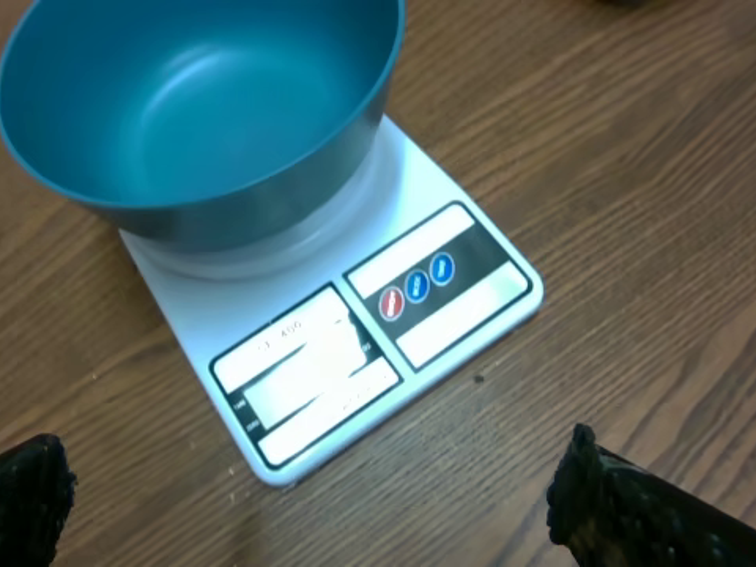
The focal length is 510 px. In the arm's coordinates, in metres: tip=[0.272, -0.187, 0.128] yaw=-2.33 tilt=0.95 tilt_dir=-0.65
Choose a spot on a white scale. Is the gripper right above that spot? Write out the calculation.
White scale: at (328, 317)
Spot straight below the gripper: (364, 513)
Offset right in the image ≈ -0.013 m
Offset up in the image ≈ 0.080 m
Image right, in the arm's axes = (cos(yaw), sin(yaw)) = (cos(-2.33), sin(-2.33)) = (-0.688, -0.725)
Image up, in the arm's axes = (-sin(yaw), cos(yaw)) = (0.725, -0.688)
Move = offset right × image right + offset up × image up = -0.013 × (-0.688, -0.725) + 0.080 × (0.725, -0.688) = (0.067, -0.046) m
Target = tip + move = (0.272, -0.187) + (0.067, -0.046) = (0.339, -0.233) m
Length of the move = √(0.067² + (-0.046)²) = 0.081 m
Lined up (within 0.02 m)? 0.081 ≥ 0.02, so no
